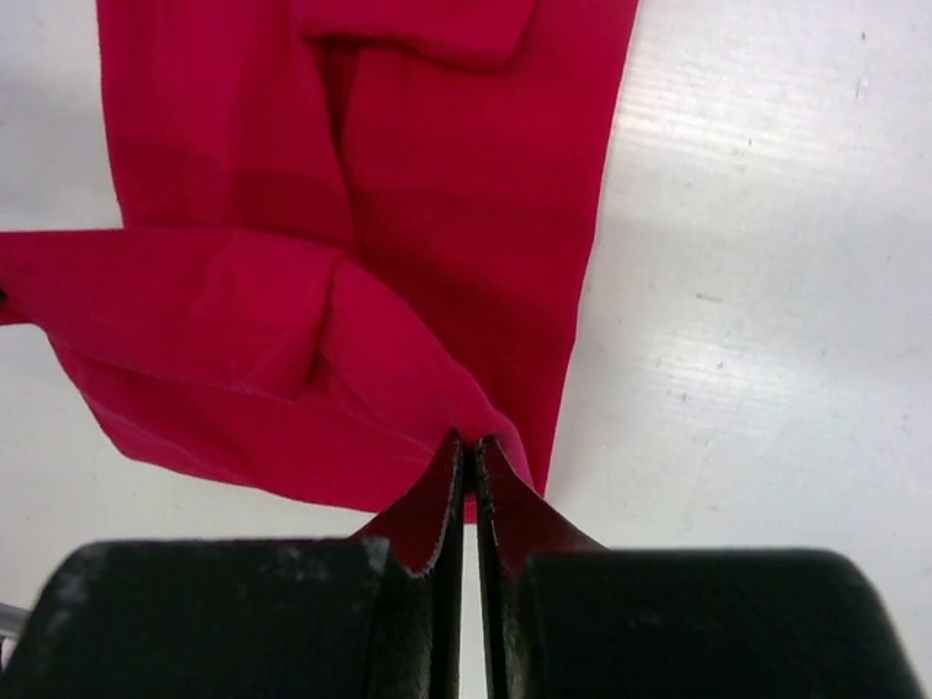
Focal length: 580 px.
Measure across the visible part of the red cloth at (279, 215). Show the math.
Real size ≈ 20.1 cm
Endpoints: (115, 185), (583, 271)
Size in the image = sqrt((583 - 115)^2 + (271 - 185)^2) = 476 px
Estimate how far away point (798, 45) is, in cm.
19.6
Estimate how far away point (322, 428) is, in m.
0.237
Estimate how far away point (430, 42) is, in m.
0.199
